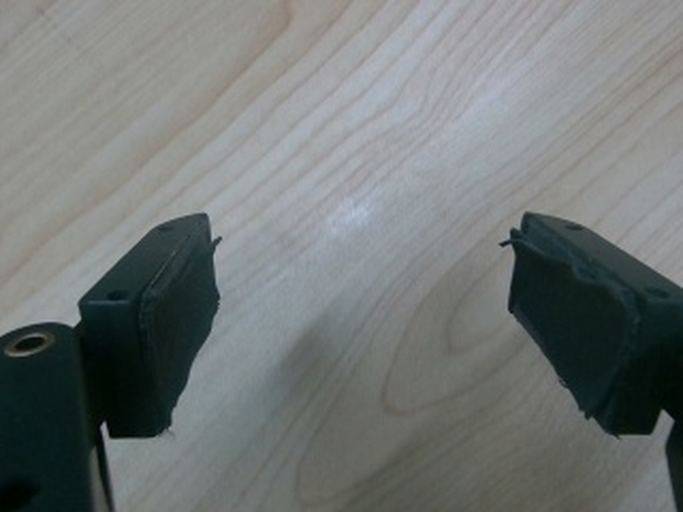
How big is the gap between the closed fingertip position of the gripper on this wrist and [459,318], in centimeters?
2.8

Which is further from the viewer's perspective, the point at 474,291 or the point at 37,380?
the point at 474,291

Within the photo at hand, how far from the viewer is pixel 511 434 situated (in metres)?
0.108

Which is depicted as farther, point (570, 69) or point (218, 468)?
point (570, 69)

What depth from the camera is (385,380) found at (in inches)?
4.62

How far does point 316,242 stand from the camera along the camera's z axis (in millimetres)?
133

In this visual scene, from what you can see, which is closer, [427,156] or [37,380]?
[37,380]

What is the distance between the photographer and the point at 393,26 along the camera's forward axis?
0.511 ft

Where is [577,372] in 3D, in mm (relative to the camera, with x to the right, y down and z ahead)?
(42, 21, 83)

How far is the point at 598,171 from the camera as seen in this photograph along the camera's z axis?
0.126 metres

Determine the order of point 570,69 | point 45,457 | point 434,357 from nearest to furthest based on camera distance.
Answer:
1. point 45,457
2. point 434,357
3. point 570,69

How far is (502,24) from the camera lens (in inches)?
5.82

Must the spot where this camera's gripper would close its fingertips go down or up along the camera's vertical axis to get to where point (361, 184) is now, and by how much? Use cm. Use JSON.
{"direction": "up", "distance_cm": 2.3}

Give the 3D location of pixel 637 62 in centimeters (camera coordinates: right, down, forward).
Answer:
(8.6, -5.6, 13.5)

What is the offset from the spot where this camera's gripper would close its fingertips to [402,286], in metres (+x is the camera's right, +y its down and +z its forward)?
(0.008, 0.006, 0.013)

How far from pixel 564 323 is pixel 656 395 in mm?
19

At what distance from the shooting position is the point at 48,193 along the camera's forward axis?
15.8 cm

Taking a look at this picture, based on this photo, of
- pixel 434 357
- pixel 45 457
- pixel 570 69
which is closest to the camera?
pixel 45 457

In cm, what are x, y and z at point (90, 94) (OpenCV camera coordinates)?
(-9.4, -6.0, 17.1)

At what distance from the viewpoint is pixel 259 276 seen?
0.437 ft

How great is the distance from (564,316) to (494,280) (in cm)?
3.5

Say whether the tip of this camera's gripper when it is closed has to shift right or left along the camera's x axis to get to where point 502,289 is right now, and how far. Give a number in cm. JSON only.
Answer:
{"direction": "right", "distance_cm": 3.4}

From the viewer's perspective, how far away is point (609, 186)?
0.124m

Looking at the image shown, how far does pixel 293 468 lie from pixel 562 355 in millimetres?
69

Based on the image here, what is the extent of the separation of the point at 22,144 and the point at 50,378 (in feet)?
0.476

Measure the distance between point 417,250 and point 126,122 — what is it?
113mm

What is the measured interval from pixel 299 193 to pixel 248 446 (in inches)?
2.84
